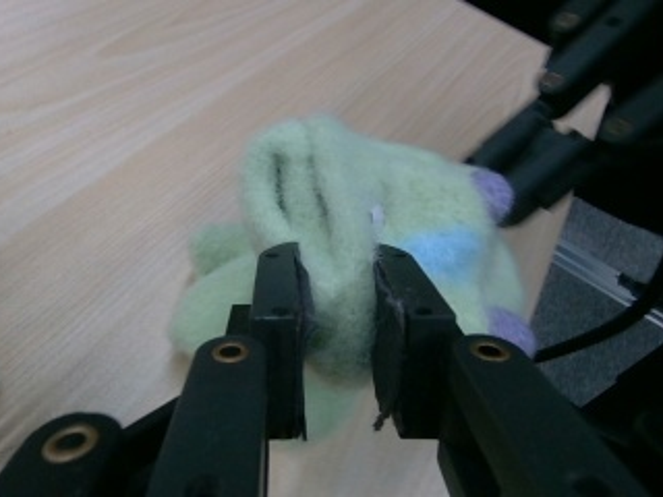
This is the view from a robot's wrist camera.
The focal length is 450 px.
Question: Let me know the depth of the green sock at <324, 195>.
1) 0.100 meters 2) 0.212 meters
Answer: 1

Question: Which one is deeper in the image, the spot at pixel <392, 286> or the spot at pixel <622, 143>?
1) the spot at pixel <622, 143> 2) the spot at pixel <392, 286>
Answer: 1

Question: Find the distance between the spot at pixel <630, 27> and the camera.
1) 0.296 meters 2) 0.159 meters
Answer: 2

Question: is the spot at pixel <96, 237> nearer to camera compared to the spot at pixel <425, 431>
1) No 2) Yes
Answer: 1

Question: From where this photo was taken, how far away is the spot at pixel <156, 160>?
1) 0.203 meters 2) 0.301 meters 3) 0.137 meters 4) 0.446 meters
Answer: 1

